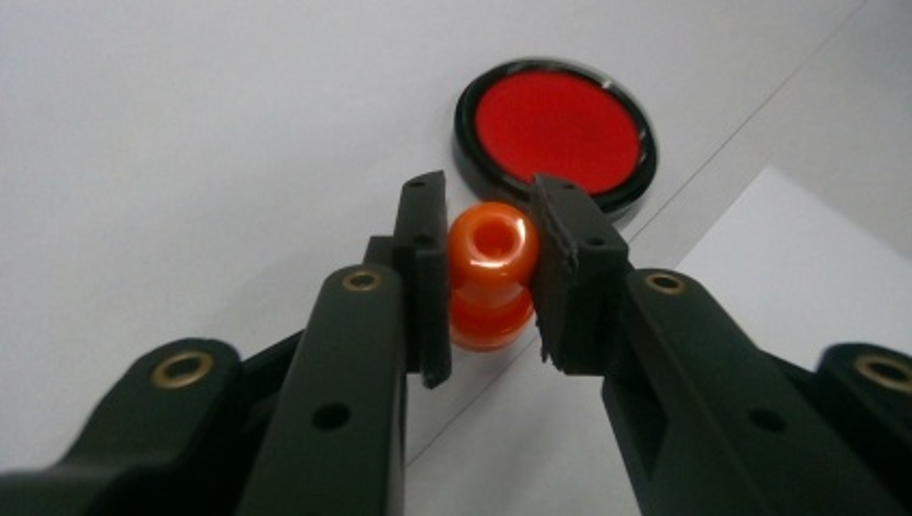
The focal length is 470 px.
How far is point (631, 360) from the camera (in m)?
0.08
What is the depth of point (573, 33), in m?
0.20
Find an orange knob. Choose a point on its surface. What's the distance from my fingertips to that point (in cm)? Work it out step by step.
Where the fingertips would meet: at (476, 237), depth ~ 10.8 cm
Orange knob: at (491, 231), depth ~ 10.0 cm
Ahead = object depth - fingertip depth = 10.0 - 10.8 = -0.8 cm
Right of the fingertips ~ 0.3 cm
Down from the fingertips ~ -0.1 cm
Straight-line distance = sqrt(ahead**2 + right**2 + down**2) = sqrt((-0.8)**2 + 0.3**2 + (-0.1)**2) = 0.9 cm
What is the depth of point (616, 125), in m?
0.16
